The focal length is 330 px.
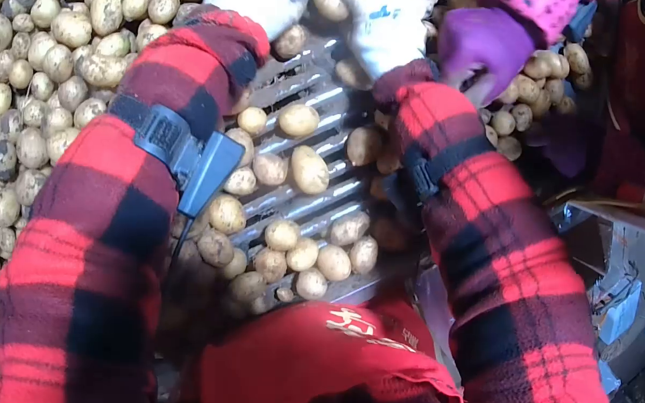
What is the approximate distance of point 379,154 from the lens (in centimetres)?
41.7

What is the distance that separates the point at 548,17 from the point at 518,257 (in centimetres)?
22.8

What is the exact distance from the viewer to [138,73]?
0.205 m

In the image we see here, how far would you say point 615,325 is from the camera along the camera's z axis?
1594 mm

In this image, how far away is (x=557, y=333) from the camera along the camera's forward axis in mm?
162

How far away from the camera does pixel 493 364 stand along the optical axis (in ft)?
0.592

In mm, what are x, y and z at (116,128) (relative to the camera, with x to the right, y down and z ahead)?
(-140, -47, 189)

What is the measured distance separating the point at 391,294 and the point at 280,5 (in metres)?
0.423

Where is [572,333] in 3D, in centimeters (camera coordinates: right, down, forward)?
(16.7, 9.2, 16.1)

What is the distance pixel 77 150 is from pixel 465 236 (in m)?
0.291

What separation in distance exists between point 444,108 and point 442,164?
0.050 metres

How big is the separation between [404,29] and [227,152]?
0.228 meters

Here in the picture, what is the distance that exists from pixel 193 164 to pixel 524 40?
324mm

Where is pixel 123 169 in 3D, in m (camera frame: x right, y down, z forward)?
(-0.128, -0.019, 0.184)

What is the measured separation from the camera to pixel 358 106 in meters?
0.416

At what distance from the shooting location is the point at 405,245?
464 millimetres

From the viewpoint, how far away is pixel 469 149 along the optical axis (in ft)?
0.887

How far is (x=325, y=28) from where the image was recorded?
377mm
